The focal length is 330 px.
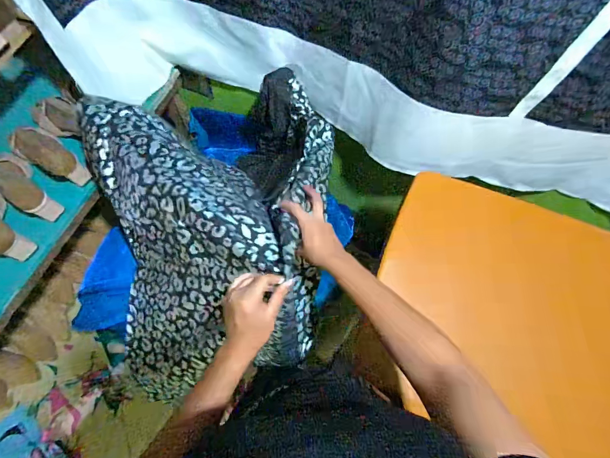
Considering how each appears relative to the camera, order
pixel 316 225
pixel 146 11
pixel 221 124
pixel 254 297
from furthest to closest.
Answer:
pixel 221 124
pixel 146 11
pixel 316 225
pixel 254 297

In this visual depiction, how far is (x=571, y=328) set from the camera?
1.112m

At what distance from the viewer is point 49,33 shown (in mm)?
647

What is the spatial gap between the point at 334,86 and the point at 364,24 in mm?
190

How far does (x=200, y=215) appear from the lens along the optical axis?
52.2cm

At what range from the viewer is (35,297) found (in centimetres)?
103.6

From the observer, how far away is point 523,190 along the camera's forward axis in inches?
35.22

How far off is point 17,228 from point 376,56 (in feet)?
2.748

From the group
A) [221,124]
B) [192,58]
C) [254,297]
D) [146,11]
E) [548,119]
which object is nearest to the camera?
[254,297]

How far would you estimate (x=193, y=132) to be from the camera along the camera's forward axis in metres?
1.110

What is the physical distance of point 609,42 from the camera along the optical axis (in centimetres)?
46.8

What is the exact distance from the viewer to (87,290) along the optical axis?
34.18 inches

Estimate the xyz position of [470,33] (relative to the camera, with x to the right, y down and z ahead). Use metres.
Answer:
(0.242, -0.286, 0.488)

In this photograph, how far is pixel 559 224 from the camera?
808mm

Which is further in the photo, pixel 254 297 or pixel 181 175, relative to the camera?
pixel 181 175

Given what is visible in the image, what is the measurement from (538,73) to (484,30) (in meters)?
0.125

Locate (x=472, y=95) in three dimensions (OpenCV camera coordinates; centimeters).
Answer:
(29.2, -23.3, 58.3)

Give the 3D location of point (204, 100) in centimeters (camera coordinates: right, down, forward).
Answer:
(-31.9, -40.6, 104.7)

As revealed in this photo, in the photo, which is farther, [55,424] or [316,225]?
[55,424]

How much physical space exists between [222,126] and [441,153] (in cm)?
68.7

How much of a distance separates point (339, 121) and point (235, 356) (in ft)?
2.111

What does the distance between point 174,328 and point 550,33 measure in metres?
0.792

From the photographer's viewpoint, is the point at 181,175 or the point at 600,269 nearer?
the point at 181,175
